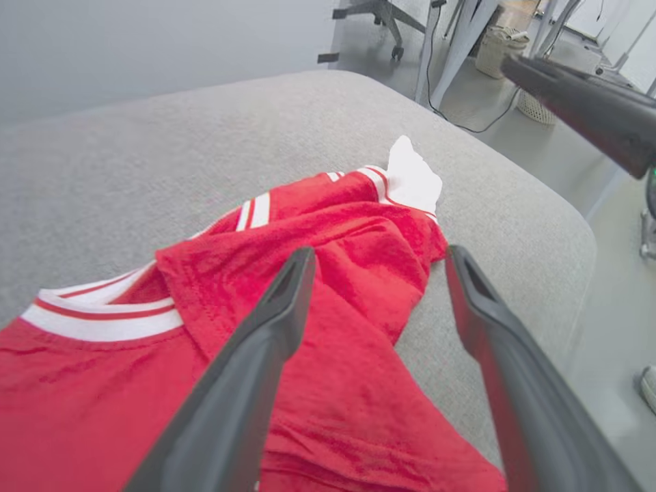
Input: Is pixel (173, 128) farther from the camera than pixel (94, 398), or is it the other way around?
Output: Pixel (173, 128) is the more distant one.
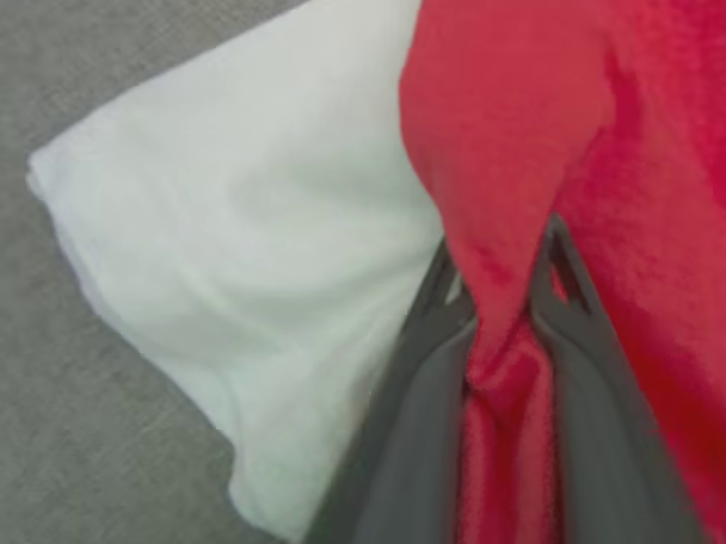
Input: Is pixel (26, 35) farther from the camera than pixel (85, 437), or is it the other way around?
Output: Pixel (26, 35) is the more distant one.
